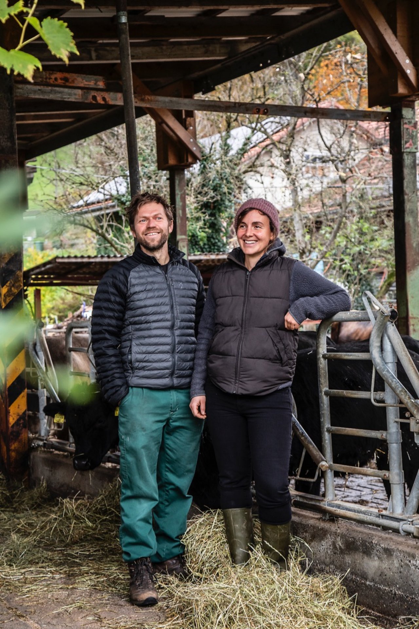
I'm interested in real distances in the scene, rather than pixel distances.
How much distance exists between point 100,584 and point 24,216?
3.61 metres

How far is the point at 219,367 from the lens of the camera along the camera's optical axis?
12.5ft

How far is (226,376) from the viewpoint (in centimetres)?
376

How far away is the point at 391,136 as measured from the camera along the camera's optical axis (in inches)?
277

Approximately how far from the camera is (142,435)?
4031 mm

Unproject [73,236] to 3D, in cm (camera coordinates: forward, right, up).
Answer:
(2030, -380, 217)

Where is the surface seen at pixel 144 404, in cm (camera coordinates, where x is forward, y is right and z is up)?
(404, -36, -50)

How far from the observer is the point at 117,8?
5.93 m

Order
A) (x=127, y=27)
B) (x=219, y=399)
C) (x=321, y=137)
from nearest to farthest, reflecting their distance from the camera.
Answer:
(x=219, y=399), (x=127, y=27), (x=321, y=137)

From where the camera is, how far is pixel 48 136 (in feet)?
37.7

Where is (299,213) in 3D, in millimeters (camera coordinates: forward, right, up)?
(17047, 2113, 2369)

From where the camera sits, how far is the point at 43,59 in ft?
25.0

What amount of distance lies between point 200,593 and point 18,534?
2.16 m

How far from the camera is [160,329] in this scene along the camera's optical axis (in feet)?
13.4

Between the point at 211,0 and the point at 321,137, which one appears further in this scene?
the point at 321,137

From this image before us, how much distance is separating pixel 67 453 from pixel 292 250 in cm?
1245

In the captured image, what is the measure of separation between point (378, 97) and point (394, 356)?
12.1 feet

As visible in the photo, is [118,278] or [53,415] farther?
[53,415]

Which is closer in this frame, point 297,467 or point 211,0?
point 297,467

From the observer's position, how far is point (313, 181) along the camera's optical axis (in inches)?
685

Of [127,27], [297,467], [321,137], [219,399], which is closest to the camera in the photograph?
[219,399]

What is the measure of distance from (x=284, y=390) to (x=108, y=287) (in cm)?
113

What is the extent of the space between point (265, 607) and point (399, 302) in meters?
3.95
